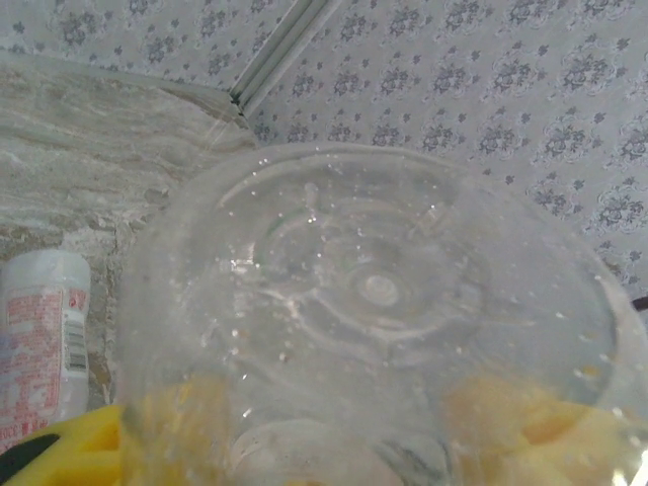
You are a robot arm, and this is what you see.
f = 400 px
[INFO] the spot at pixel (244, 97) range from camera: 76 cm
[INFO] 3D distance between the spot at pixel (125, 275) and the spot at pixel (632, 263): 61 cm
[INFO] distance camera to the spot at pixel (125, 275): 38 cm
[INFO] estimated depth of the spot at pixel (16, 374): 24 cm
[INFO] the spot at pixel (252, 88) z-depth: 74 cm
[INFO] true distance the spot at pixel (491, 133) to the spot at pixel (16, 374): 59 cm
